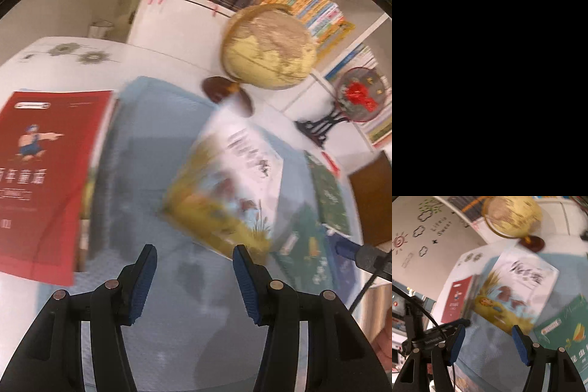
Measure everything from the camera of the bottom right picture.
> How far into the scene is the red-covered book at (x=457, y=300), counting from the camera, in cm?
36.7
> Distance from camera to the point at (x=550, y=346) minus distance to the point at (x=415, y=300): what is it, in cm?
2.2
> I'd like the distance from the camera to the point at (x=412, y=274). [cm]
101.0
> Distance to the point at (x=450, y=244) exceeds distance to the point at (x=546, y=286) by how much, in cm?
115.1
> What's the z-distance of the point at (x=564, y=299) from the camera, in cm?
17.6
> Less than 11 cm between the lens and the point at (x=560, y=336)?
no
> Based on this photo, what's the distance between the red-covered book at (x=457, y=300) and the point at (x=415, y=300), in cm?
24.0
